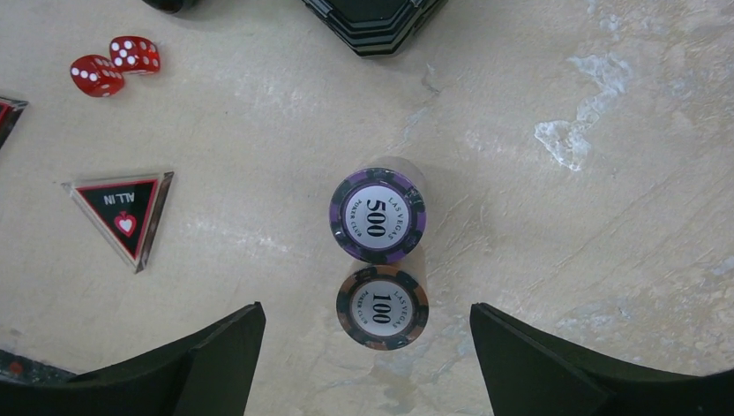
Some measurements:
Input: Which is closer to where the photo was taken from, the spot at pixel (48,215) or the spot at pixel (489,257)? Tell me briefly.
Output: The spot at pixel (489,257) sits closer.
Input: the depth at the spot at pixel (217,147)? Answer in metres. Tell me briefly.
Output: The spot at pixel (217,147) sits about 0.229m away.
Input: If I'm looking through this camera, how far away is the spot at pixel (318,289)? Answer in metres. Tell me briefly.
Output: Close to 0.239m.
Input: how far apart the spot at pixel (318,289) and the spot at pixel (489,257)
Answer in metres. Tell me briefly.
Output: About 0.105m.
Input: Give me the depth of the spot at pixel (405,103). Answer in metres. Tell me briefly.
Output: Its depth is about 0.210m.
